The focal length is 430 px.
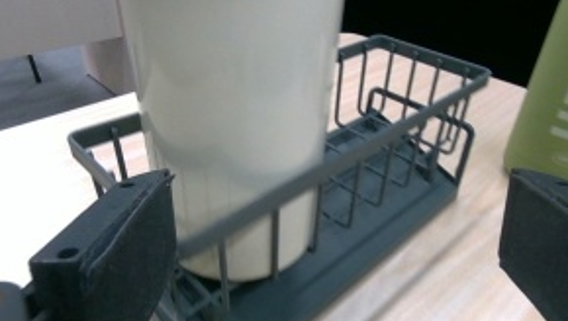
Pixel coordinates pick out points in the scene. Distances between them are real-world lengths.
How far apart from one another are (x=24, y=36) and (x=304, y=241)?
1550 mm

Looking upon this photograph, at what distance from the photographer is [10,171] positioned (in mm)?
347

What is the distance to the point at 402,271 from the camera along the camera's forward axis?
0.852 ft

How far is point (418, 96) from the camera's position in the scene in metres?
0.48

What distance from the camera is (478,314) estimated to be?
0.23 meters

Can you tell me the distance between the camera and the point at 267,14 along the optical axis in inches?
5.11

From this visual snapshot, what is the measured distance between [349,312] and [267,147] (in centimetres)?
12.7

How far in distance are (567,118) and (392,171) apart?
0.12 m

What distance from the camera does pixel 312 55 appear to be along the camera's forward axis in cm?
14.8

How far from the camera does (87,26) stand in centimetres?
152.5

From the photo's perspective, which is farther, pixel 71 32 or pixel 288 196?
pixel 71 32

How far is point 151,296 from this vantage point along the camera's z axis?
8.4 cm

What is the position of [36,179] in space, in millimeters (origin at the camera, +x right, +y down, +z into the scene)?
(-191, 14, 338)

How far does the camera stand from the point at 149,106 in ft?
0.52

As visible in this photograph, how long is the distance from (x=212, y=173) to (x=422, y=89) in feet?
1.32

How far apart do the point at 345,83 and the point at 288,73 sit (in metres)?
0.37

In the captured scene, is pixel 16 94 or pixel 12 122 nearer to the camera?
pixel 12 122

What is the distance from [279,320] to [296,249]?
0.04 meters

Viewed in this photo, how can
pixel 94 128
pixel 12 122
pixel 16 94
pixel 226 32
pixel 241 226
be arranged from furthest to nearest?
pixel 16 94
pixel 12 122
pixel 94 128
pixel 241 226
pixel 226 32

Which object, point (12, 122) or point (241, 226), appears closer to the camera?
point (241, 226)

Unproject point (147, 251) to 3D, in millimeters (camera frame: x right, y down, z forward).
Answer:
(-26, 17, 82)

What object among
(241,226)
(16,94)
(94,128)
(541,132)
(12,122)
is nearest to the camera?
(241,226)

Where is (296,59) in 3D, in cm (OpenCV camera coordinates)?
(0.4, -3.4, 14.3)
